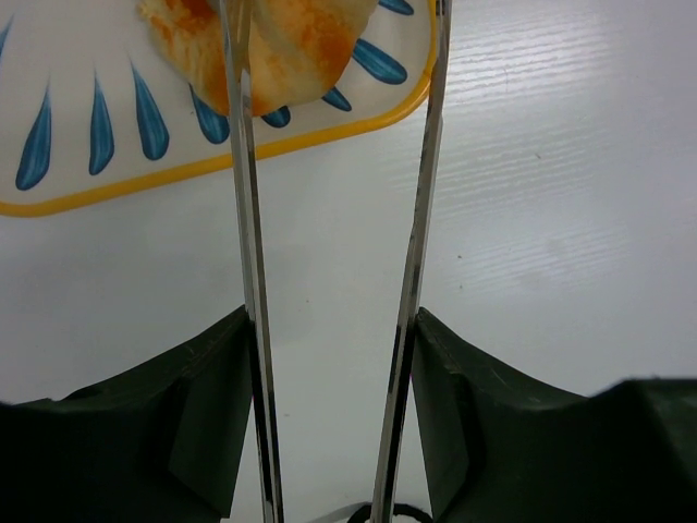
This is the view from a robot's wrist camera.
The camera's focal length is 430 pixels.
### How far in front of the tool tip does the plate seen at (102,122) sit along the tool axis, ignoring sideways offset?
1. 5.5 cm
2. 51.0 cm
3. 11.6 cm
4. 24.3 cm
3

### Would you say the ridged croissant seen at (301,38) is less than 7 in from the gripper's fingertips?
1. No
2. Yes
2

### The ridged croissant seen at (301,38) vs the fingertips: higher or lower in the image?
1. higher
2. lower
1

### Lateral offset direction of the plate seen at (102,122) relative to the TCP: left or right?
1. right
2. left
2

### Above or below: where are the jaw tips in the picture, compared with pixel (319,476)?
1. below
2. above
2

